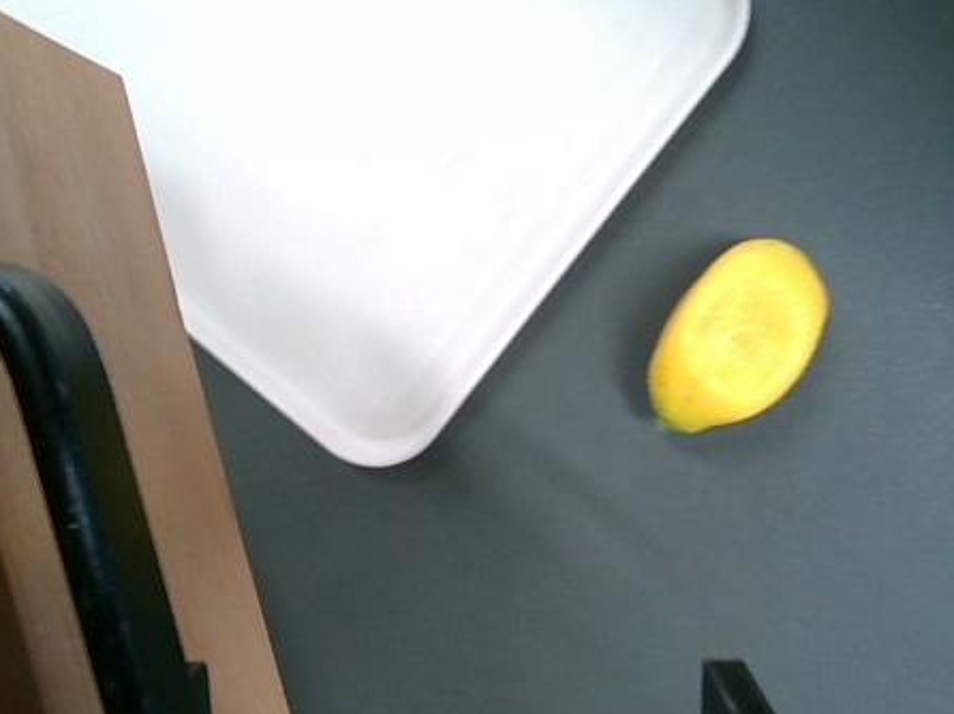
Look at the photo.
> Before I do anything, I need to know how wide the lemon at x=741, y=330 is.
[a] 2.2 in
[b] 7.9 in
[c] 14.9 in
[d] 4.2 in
a
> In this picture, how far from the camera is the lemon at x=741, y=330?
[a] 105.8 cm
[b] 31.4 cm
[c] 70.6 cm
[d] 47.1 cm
b
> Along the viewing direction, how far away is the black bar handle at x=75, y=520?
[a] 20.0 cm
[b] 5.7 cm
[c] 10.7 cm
c
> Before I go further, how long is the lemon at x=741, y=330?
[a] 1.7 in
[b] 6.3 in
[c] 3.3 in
c
